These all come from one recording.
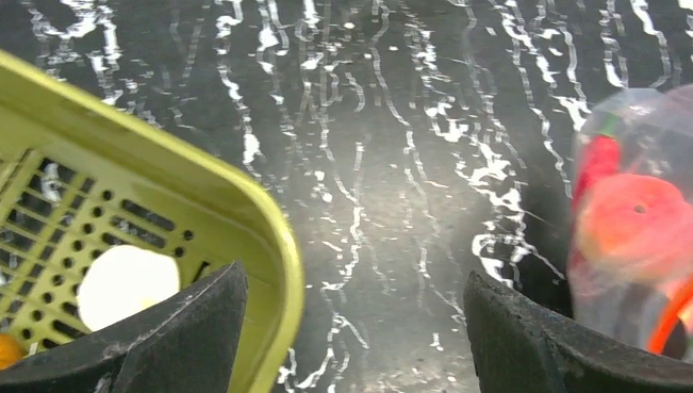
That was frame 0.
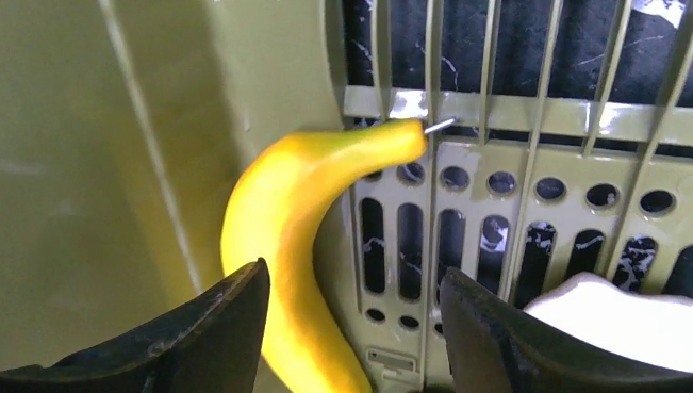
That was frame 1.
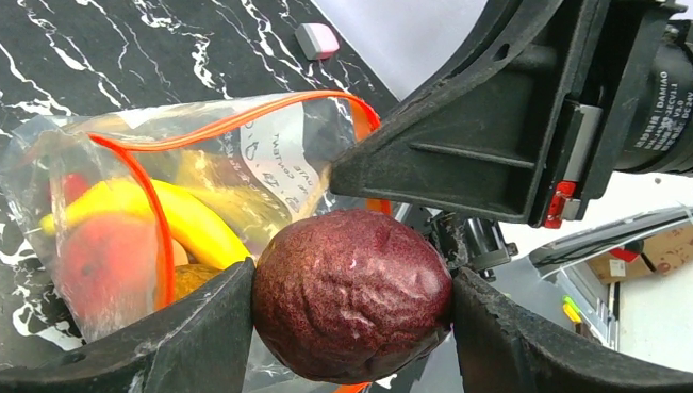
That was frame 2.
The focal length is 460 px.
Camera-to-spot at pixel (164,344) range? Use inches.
3.3 in
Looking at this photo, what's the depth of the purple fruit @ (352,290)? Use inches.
4.7 in
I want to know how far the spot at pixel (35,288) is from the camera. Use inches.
13.0 in
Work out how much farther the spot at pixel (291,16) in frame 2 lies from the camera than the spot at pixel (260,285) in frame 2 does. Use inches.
19.3 in
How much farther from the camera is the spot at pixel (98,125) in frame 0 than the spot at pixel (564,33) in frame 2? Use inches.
5.0 in
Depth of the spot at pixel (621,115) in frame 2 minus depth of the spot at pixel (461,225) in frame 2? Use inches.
-12.3 in
